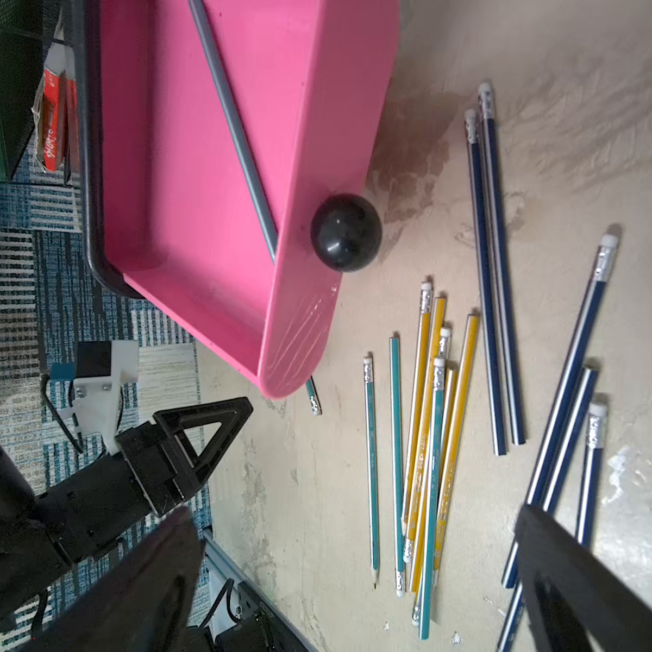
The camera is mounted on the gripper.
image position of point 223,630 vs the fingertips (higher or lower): lower
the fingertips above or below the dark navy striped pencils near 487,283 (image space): below
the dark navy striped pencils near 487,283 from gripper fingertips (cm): 16.0
